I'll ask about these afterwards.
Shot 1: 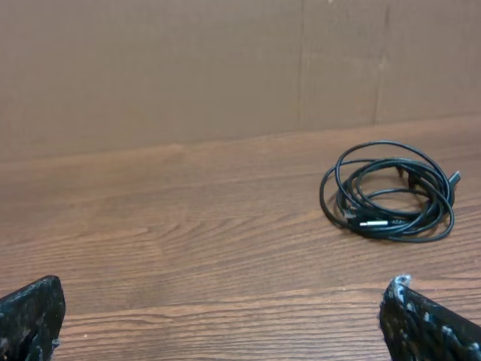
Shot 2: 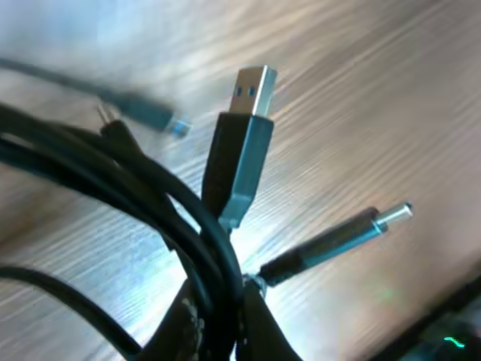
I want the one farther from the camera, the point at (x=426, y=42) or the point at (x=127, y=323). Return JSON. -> {"answer": "point at (x=426, y=42)"}
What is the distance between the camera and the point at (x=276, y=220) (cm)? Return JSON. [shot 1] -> {"answer_cm": 39.8}
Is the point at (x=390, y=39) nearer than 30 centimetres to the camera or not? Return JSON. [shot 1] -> {"answer": false}
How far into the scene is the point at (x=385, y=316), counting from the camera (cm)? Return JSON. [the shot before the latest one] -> {"answer_cm": 9.6}
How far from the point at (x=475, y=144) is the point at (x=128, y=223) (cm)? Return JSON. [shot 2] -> {"answer_cm": 31.8}
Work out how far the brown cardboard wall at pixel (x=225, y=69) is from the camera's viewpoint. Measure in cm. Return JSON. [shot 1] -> {"answer_cm": 56.9}
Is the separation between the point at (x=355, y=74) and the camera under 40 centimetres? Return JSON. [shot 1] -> {"answer": false}
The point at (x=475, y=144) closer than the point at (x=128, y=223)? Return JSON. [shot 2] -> {"answer": false}
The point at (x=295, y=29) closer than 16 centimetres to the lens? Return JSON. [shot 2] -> {"answer": false}
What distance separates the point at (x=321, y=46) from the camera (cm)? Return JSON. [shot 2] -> {"answer_cm": 21.8}
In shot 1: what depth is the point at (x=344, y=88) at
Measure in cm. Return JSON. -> {"answer_cm": 60.3}
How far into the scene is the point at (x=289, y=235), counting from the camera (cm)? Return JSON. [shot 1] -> {"answer_cm": 37.3}
